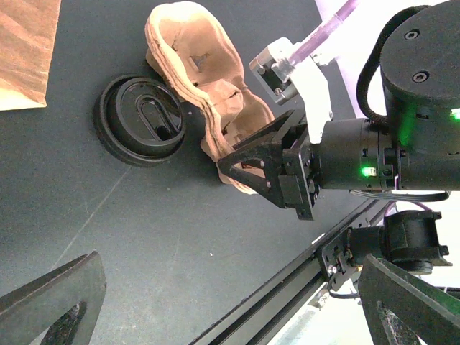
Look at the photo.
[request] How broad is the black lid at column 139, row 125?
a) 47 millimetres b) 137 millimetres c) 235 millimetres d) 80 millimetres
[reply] d
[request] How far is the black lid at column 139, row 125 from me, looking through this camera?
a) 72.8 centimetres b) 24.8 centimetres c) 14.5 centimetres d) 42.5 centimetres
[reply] b
